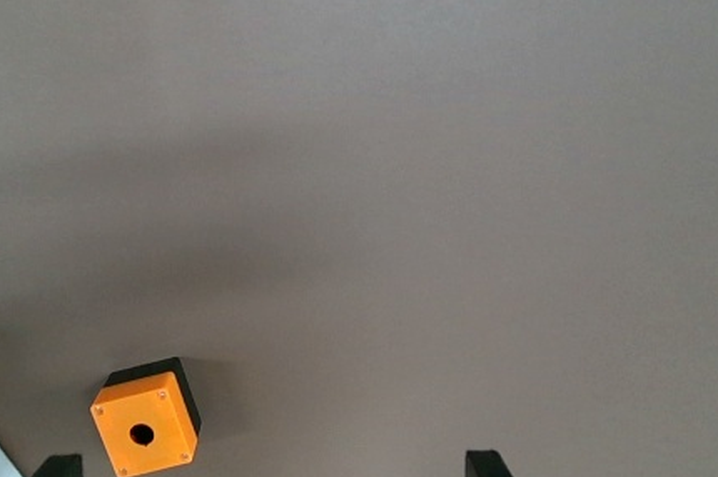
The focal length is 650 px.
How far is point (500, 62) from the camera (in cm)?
55.8
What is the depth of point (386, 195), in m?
0.59
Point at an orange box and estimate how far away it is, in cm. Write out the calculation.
Position in the image: (144, 414)
Opposite edges: (133, 367), (159, 469)
Apparent size = √((159 − 133)² + (469 − 367)²) = 105 px
Physical size ≈ 9.7 cm
Depth = focal length × physical size ÷ apparent size = 650 × 9.7 ÷ 105 = 60.0 cm
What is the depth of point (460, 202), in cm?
58.9
